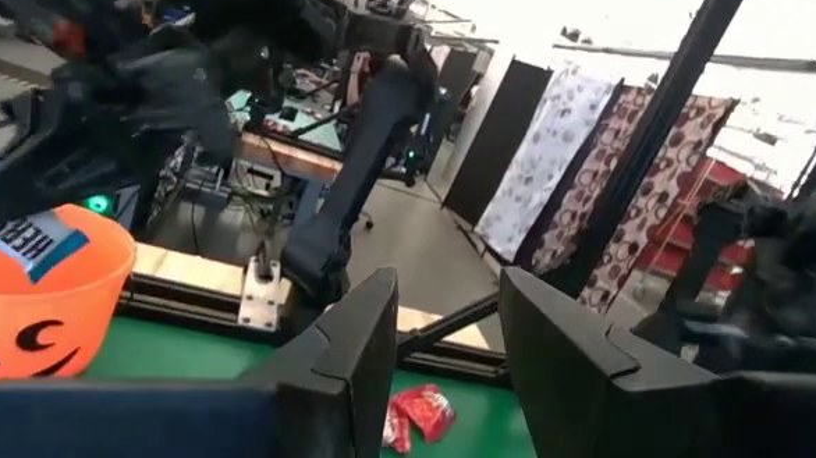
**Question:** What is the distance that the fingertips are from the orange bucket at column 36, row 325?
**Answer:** My estimate: 40.4cm.

